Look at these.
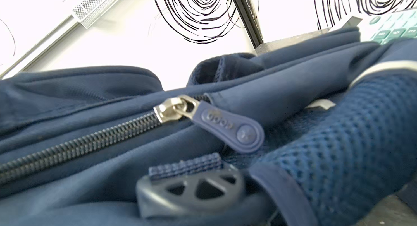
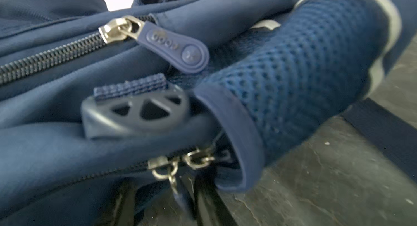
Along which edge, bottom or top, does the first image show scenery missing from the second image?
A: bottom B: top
B
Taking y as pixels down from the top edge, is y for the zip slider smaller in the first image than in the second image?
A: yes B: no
B
